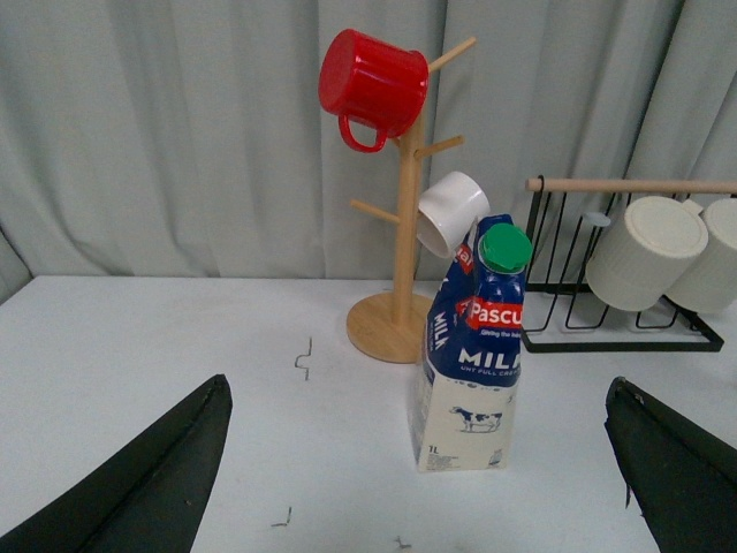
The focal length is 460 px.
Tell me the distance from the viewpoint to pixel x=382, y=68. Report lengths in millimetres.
roughly 359 mm
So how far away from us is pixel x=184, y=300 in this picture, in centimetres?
roughly 59.2 cm
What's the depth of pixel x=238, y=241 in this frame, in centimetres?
roughly 59.1 cm
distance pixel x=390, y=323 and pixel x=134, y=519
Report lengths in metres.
roughly 0.470 m
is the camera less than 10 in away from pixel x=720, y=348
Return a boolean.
false
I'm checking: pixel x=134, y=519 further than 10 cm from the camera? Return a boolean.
false
